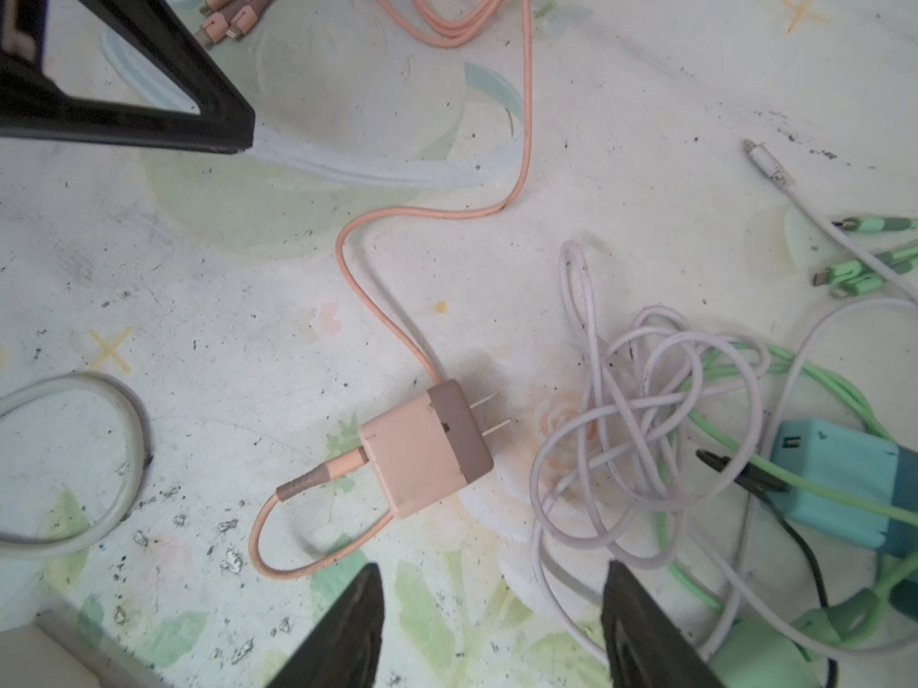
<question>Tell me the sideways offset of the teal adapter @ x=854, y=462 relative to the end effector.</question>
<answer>right 14.6 centimeters</answer>
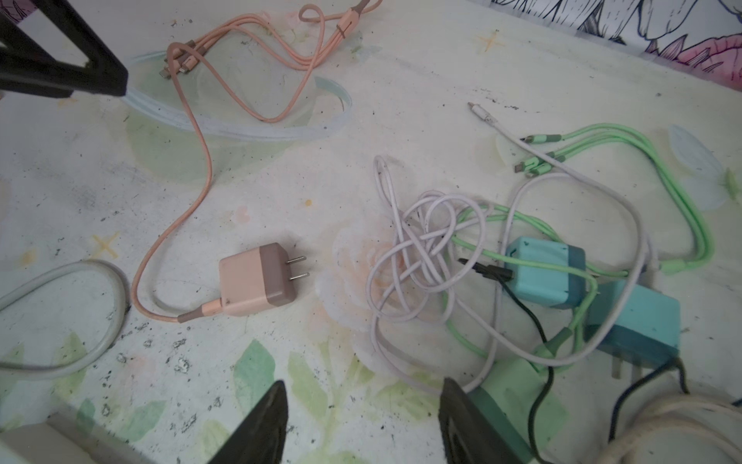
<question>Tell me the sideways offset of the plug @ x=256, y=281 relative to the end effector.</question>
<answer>left 7.4 centimeters</answer>
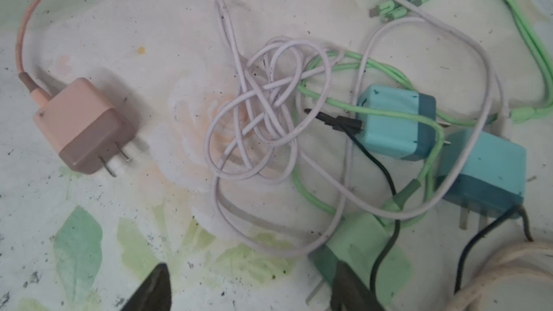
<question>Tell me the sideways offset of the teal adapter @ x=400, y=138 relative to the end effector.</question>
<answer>right 9.7 centimeters</answer>
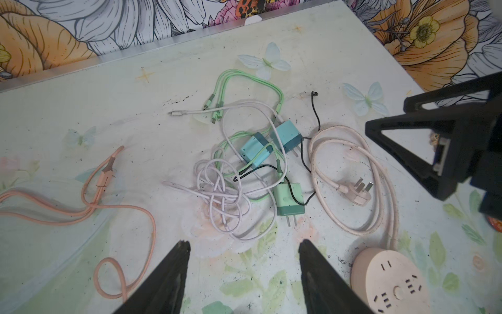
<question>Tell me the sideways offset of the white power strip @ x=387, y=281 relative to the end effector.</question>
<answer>right 20.4 centimeters</answer>
